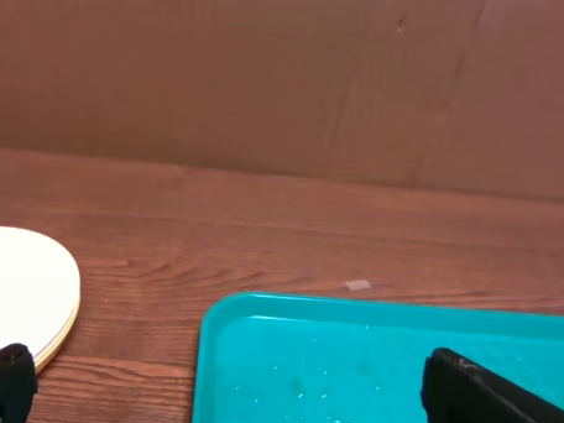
how much to nudge the hand left or right for the tray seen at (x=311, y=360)
Tell me briefly.
Roughly 6.3 cm to the right for the tray.
Guess how far the tray is from the lens. Tell me briefly.
Looks like 30.9 cm.
